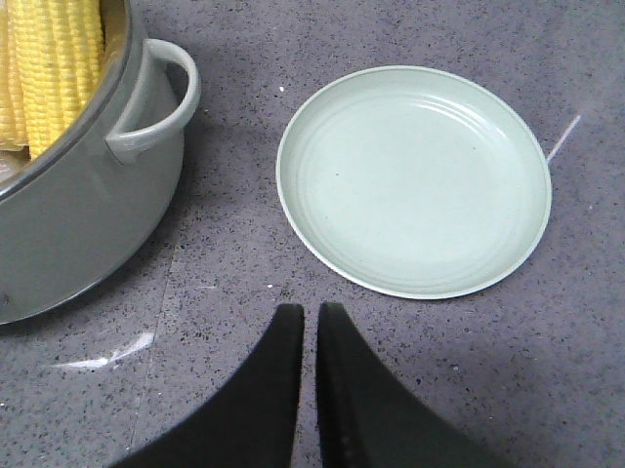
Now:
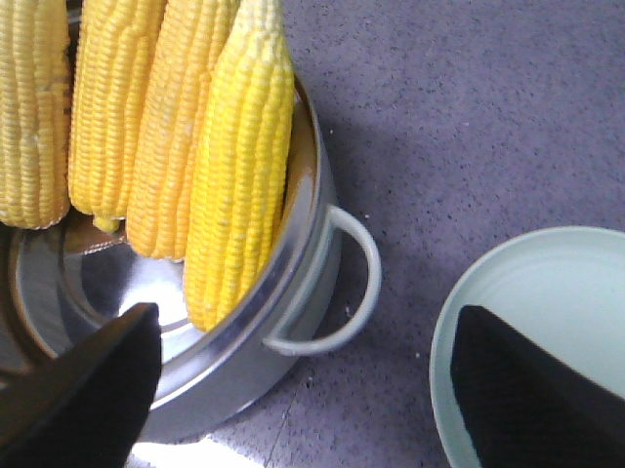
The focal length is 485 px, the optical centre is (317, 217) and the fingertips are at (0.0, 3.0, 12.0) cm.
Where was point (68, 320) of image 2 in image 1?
out of view
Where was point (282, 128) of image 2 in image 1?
out of view
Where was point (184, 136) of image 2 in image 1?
out of view
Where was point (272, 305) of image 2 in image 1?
[105, 95]
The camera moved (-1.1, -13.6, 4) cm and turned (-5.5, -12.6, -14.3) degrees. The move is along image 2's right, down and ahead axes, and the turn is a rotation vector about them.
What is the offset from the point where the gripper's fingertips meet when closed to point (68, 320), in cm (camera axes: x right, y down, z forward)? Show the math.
Same point in image 1: out of view, so can't triangulate
Depth ≈ 31.1 cm
Right of the camera = (x − centre x) × depth ÷ focal length = (68 − 317) × 31.1 ÷ 485 = -16.0 cm
Down from the camera = (y − centre y) × depth ÷ focal length = (320 − 217) × 31.1 ÷ 485 = 6.6 cm
From the fingertips = (right, down, depth) − fingertips = (-16.0, 6.6, 31.1) − (0.0, 3.0, 12.0) = (-16.0, 3.6, 19.1) cm
Would the fingertips close on that exact spot? no
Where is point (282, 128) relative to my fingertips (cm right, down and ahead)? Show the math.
Same point in image 1: out of view, so can't triangulate
Depth ≈ 22.9 cm
Right of the camera = (x − centre x) × depth ÷ focal length = (282 − 317) × 22.9 ÷ 485 = -1.7 cm
Down from the camera = (y − centre y) × depth ÷ focal length = (128 − 217) × 22.9 ÷ 485 = -4.2 cm
From the fingertips = (right, down, depth) − fingertips = (-1.7, -4.2, 22.9) − (0.0, 3.0, 12.0) = (-1.7, -7.2, 10.9) cm
Would the fingertips close on that exact spot? no
